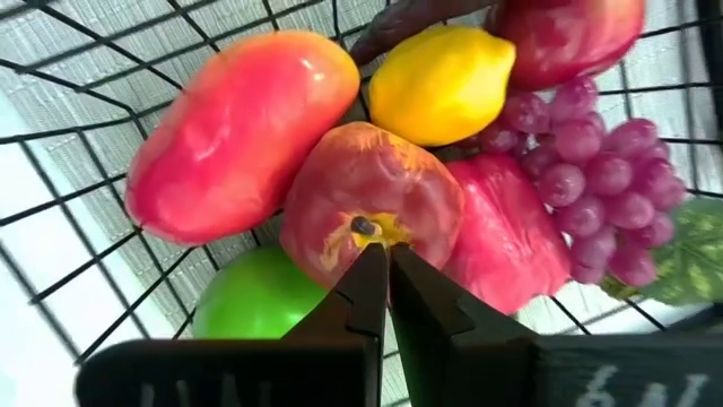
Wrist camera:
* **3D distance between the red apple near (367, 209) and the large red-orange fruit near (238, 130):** 5.7 centimeters
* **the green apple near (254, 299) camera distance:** 15.2 centimeters
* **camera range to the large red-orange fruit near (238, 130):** 13.6 centimeters
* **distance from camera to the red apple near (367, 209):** 12.1 centimeters
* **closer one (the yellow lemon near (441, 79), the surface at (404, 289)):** the surface at (404, 289)
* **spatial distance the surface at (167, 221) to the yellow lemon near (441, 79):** 12.0 centimeters
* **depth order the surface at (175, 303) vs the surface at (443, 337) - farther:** the surface at (175, 303)
